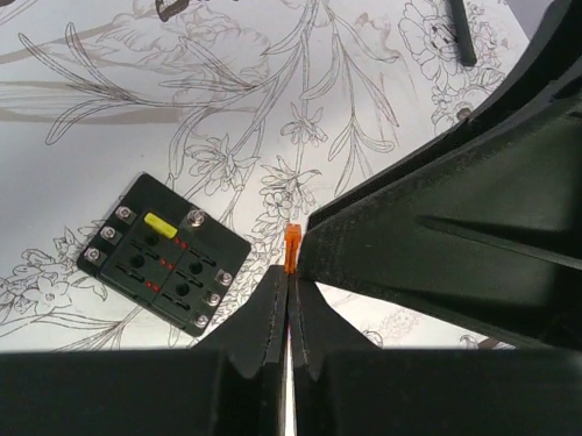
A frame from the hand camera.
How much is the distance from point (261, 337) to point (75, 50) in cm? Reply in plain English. Just about 27.5 cm.
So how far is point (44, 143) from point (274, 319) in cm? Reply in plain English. I'd say 23.3 cm.
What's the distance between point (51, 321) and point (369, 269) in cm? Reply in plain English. It comes to 20.2 cm.
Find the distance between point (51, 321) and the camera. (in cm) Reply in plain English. Point (51, 321) sits about 24.9 cm away.
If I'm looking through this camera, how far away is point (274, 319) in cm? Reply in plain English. Somewhere near 9.8 cm.
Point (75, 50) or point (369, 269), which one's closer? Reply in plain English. It's point (369, 269).
